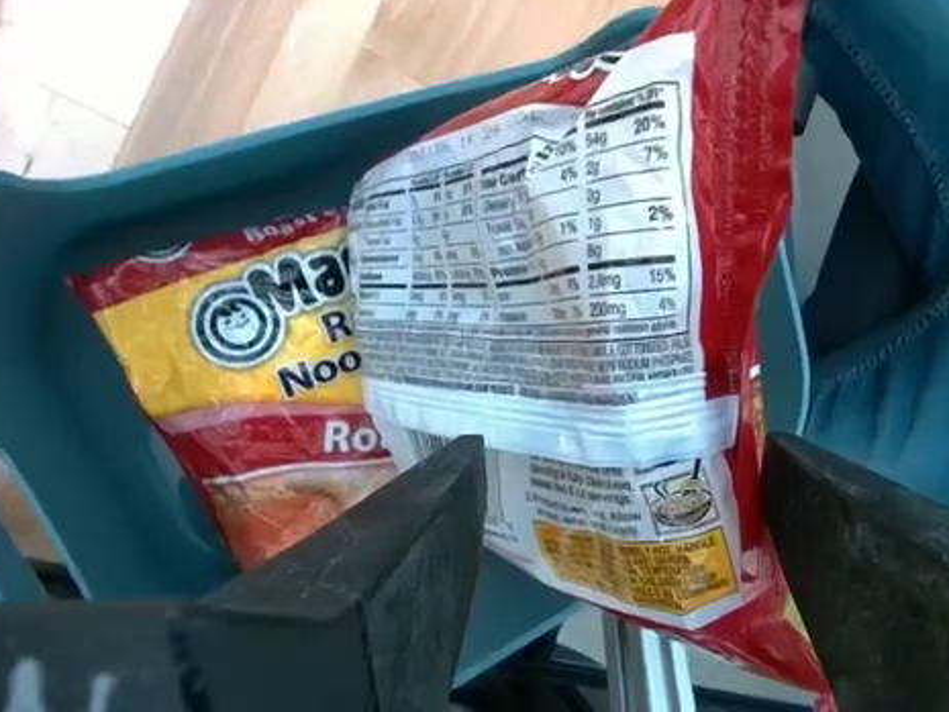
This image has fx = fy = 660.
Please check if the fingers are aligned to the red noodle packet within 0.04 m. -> yes
